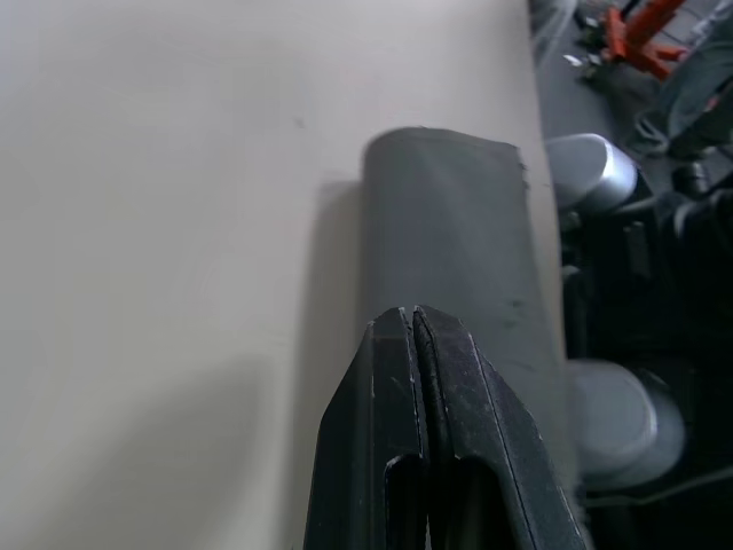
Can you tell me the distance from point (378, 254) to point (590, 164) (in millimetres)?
350

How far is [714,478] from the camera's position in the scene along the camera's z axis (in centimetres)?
29.8

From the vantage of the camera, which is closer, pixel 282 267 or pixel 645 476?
pixel 282 267

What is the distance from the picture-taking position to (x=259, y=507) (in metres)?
0.116

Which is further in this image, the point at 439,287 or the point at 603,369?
the point at 603,369

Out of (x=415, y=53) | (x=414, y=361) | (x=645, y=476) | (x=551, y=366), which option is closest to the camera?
(x=414, y=361)

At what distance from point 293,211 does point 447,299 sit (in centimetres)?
6.4

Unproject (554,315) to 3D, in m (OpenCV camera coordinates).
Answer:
(0.074, 0.015, 0.176)

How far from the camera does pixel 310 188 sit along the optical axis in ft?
0.547

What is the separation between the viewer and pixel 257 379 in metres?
0.129

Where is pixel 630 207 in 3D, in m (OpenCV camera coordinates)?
(0.213, -0.057, 0.361)

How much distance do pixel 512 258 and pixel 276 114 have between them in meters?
0.105

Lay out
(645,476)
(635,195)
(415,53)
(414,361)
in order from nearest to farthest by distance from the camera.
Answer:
(414,361) → (415,53) → (645,476) → (635,195)

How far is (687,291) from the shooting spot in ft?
0.972

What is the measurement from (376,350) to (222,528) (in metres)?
0.073

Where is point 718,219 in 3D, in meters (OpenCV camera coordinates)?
(0.230, -0.039, 0.291)

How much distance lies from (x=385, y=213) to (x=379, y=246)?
0.039ft

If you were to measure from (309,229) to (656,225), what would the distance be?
0.289m

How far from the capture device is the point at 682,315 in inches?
11.76

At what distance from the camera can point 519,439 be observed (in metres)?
0.061

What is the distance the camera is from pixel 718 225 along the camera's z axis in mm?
289

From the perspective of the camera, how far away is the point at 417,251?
0.137 m

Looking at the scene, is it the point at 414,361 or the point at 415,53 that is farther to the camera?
the point at 415,53
